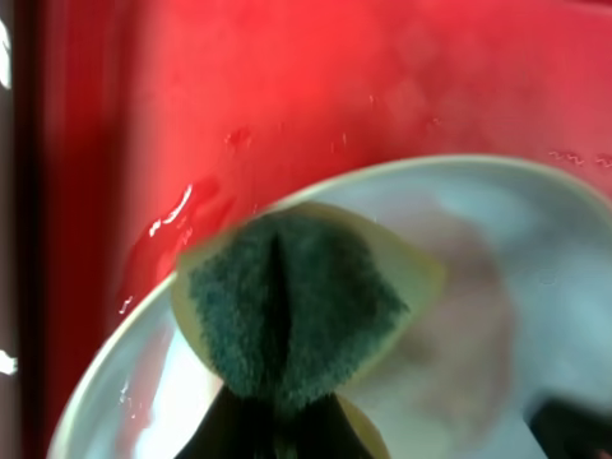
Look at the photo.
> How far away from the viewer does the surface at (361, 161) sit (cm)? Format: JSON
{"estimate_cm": 14.2}
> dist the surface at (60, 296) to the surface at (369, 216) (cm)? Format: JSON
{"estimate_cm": 10.9}
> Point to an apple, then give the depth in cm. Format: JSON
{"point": null, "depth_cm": null}
